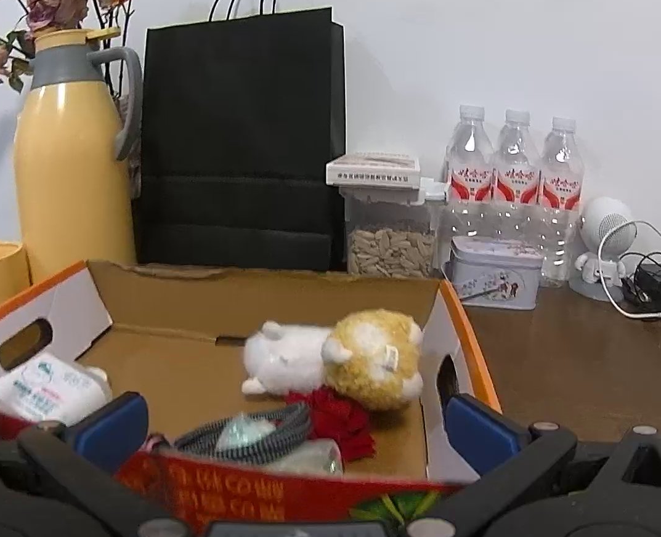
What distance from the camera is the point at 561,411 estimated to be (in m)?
0.307

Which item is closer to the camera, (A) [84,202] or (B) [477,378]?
(B) [477,378]

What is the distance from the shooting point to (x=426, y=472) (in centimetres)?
25.0

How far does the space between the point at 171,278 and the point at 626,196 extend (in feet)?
1.999

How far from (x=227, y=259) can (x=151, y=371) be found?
0.780 ft

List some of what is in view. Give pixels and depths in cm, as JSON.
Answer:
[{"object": "cardboard box", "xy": [474, 347], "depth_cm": 25.3}]

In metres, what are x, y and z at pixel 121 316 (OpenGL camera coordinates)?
(-0.199, -0.045, -0.405)

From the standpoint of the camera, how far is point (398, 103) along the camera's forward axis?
0.587 meters

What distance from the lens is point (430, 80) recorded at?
571mm

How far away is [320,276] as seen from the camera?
37.4 centimetres

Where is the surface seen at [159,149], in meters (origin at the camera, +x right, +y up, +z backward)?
(-0.218, 0.155, -0.549)

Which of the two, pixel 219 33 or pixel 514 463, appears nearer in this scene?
pixel 514 463

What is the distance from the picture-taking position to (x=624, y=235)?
0.512 m

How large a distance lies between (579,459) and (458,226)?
0.508 metres

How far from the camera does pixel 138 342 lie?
38.6cm

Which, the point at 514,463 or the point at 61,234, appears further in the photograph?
the point at 61,234

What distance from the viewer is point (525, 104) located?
1.821ft

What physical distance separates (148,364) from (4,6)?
818 mm
